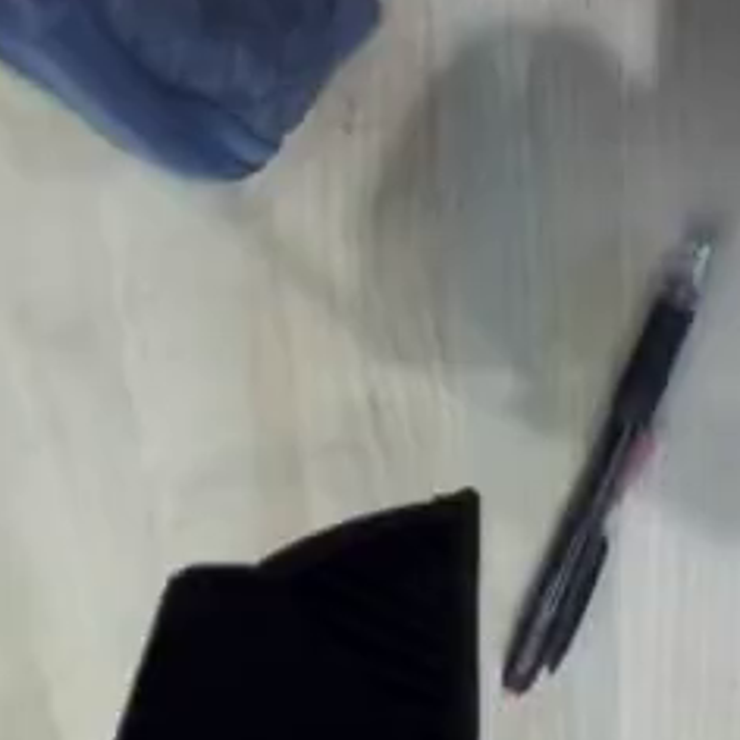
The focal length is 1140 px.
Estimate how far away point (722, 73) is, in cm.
27.3
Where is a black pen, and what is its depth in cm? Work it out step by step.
Position in the image: (572, 565)
Edges: (520, 692), (705, 229)
Span in pixels = √((705 - 520)² + (692 - 229)²) = 499 px
True span ≈ 14.6 cm
Distance from the camera = focal length · true span / span in pixels = 1140 · 14.6 / 499 = 33.4 cm
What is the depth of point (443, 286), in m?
0.30
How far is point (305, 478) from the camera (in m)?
0.33
